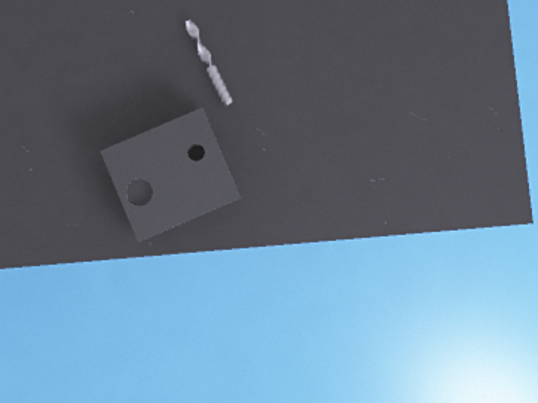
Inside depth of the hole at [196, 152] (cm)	2.9
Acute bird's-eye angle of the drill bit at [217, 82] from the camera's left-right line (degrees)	64
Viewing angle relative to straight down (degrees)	5
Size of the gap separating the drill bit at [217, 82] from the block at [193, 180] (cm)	2.2
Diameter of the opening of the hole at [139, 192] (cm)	2.7
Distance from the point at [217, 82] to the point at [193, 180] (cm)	11.3
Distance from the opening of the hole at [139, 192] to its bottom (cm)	0.7
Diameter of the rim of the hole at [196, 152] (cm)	1.7
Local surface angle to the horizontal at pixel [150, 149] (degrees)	0
